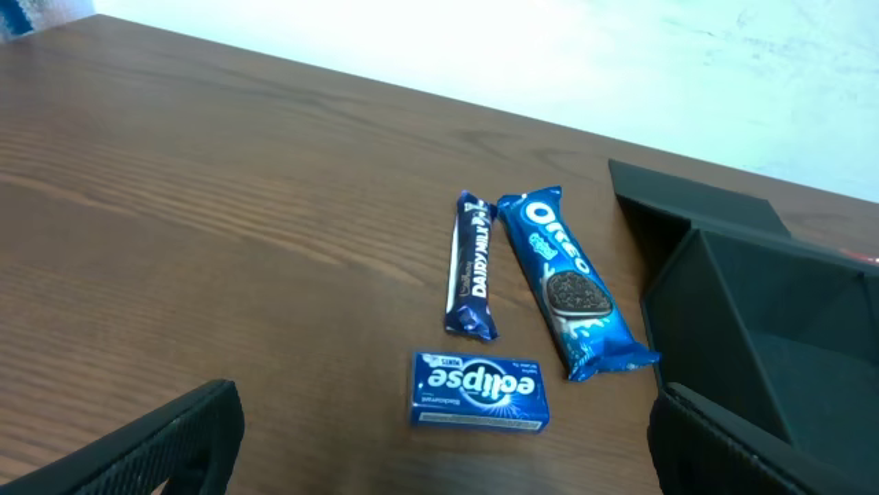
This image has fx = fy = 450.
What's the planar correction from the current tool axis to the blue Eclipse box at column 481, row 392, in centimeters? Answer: 2.2 cm right / 10.7 cm down
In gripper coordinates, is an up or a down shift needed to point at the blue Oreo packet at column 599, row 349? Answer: down
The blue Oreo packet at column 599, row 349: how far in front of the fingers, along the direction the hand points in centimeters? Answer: roughly 14.5 cm
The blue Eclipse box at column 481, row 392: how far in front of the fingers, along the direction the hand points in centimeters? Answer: roughly 11.5 cm
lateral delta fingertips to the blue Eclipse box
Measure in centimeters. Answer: 2.2 cm right
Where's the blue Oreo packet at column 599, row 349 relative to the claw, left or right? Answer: right
